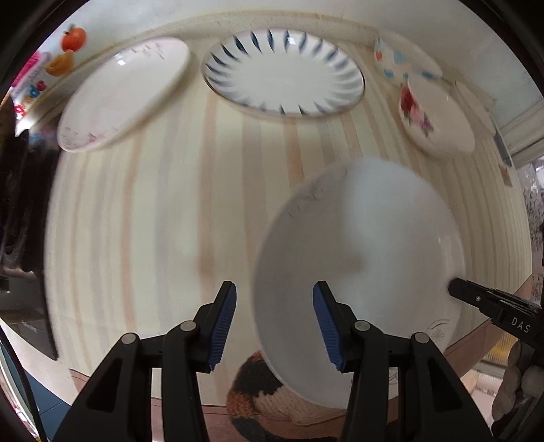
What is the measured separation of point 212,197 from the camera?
172 millimetres

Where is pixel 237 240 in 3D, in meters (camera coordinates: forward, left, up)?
(0.167, 0.029, -0.009)

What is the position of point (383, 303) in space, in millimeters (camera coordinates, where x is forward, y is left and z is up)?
(158, -98, -65)

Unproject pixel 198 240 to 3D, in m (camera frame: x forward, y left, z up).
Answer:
(0.165, 0.062, -0.009)

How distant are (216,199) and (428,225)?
198 mm

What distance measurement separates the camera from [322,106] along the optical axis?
0.197 metres

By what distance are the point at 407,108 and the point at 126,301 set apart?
346mm

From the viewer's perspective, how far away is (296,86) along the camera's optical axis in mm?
200

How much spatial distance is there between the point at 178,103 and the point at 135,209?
0.419 feet

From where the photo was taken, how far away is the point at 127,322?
0.479 feet

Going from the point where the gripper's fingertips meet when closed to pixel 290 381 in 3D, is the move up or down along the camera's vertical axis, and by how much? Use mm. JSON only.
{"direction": "down", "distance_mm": 73}

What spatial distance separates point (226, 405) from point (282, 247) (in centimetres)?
15.9

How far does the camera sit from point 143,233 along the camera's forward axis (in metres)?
0.161

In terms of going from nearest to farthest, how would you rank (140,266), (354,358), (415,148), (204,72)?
1. (354,358)
2. (140,266)
3. (204,72)
4. (415,148)

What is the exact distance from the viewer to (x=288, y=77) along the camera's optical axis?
0.663ft

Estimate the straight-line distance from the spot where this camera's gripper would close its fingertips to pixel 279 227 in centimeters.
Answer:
3.8

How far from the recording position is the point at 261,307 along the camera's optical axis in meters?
0.127

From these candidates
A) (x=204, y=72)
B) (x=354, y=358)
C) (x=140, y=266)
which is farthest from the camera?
(x=204, y=72)

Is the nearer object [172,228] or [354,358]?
[354,358]

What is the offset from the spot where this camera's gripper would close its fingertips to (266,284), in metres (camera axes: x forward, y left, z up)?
(0.004, 0.004, -0.001)

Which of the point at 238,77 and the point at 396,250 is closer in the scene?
the point at 396,250

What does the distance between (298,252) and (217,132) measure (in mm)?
137

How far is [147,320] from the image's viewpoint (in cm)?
14.8

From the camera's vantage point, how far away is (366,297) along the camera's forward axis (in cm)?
15.8

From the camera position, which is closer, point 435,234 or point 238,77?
point 435,234

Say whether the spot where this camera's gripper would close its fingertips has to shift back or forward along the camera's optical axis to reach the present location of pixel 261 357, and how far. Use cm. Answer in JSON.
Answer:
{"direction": "forward", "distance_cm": 2.1}

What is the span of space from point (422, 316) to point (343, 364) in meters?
0.149
